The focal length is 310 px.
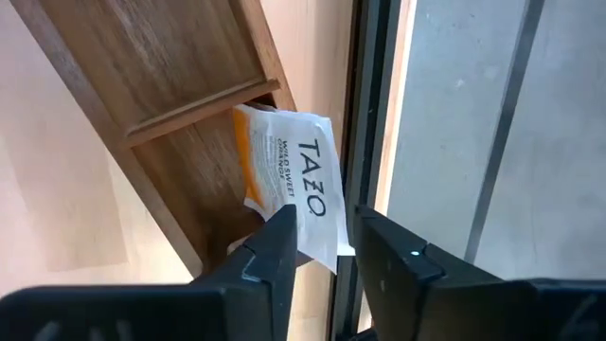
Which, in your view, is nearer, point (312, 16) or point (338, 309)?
point (312, 16)

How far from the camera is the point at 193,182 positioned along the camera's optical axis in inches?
7.04

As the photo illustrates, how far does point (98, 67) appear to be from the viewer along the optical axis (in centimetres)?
15.0

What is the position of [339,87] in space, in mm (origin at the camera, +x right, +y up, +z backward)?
(24, 50, -191)

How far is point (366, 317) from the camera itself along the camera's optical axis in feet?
0.834

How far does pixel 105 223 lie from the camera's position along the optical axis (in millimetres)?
182

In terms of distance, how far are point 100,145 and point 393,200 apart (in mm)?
213

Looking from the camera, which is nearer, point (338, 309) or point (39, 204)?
point (39, 204)

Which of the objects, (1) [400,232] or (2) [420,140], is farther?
(2) [420,140]

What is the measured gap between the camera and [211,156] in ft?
0.582

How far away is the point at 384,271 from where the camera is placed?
78mm

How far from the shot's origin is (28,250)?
0.175 meters

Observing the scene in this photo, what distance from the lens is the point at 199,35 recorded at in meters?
0.157

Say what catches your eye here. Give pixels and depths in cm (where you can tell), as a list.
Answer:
- black frame rail (369, 104): 18.7 cm
- divider (204, 108)

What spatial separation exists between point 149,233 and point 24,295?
0.173m

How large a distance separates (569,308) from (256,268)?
0.160 feet

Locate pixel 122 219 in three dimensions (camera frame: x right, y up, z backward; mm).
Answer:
(-107, -31, -184)
